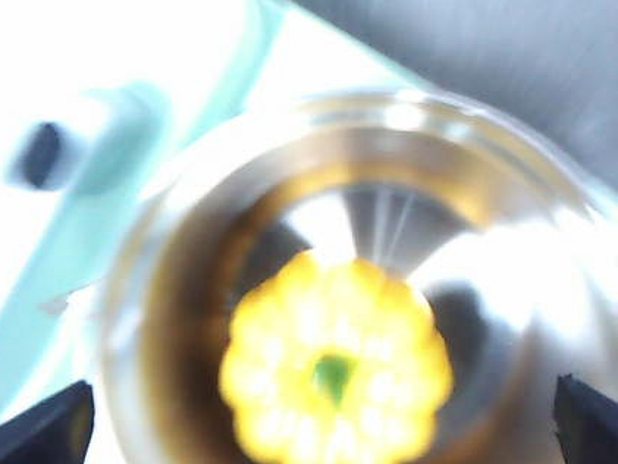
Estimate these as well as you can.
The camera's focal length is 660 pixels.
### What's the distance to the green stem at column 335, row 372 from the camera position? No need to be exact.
22 cm.

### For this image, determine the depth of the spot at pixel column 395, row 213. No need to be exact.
25 cm.

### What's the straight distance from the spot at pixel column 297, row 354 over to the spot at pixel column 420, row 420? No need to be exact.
5 cm.

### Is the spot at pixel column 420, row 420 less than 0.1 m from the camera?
No.

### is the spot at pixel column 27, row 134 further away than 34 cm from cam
No.

